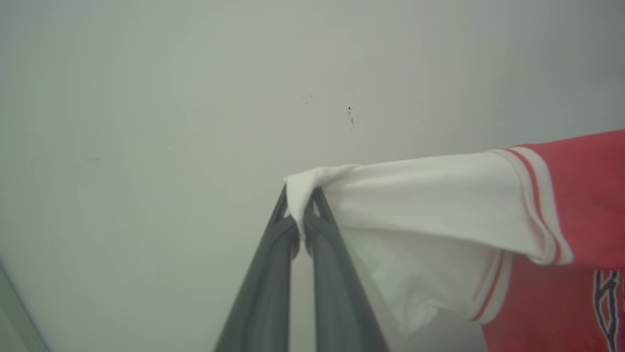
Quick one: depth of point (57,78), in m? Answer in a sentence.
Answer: In camera coordinates, point (57,78) has a depth of 0.417 metres.
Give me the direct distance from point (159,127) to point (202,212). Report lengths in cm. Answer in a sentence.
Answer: The straight-line distance between point (159,127) and point (202,212) is 19.7 centimetres.
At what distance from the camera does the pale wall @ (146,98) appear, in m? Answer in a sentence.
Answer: Looking through the camera, the pale wall @ (146,98) is about 0.468 metres away.
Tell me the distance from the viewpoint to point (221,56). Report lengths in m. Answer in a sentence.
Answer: From where the picture was taken, point (221,56) is about 0.466 metres away.
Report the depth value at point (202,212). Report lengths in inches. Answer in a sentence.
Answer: From where the picture was taken, point (202,212) is about 19.8 inches away.
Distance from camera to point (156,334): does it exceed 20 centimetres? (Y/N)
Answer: Y
